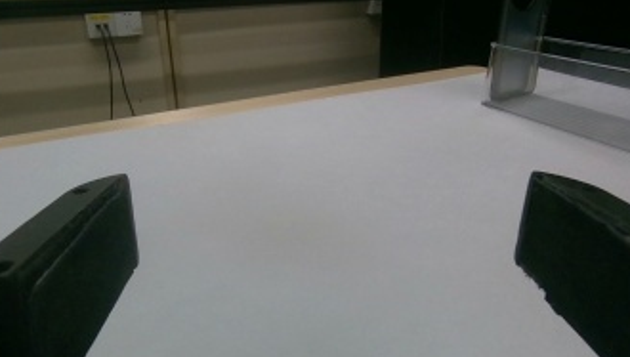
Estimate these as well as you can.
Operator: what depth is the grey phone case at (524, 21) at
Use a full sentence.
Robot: The camera is separated from the grey phone case at (524, 21) by 19.2 inches.
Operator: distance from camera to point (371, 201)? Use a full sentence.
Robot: In this image, the depth of point (371, 201) is roughly 12.3 inches.
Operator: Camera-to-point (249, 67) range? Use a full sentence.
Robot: The depth of point (249, 67) is 63.9 inches.
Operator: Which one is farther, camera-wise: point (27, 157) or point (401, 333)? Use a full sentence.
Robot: Between point (401, 333) and point (27, 157), the one that lies farther from the camera is point (27, 157).
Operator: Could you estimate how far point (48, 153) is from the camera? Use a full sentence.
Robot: From the viewpoint of this photo, point (48, 153) is 14.1 inches away.
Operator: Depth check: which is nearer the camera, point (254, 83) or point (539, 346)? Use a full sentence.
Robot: Of point (254, 83) and point (539, 346), the one in front from the camera's view is point (539, 346).
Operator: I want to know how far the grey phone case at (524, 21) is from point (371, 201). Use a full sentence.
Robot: The grey phone case at (524, 21) and point (371, 201) are 13.0 inches apart.
